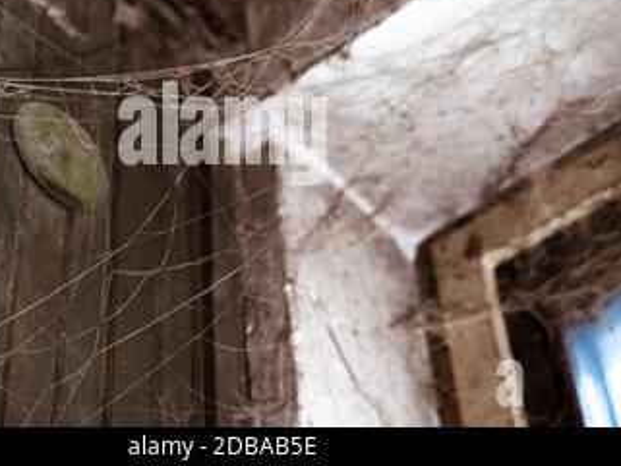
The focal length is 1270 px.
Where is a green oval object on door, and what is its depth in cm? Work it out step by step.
Position in the image: (60, 155)
Opposite edges: (22, 105), (99, 205)
Span in pixels = √((99 − 22)² + (205 − 105)²) = 126 px
Actual span ≈ 20.0 cm
Depth = focal length × actual span ÷ span in pixels = 1270 × 20.0 ÷ 126 = 201.6 cm
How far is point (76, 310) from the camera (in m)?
1.909
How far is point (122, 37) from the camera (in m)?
2.300
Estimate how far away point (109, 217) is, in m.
2.037
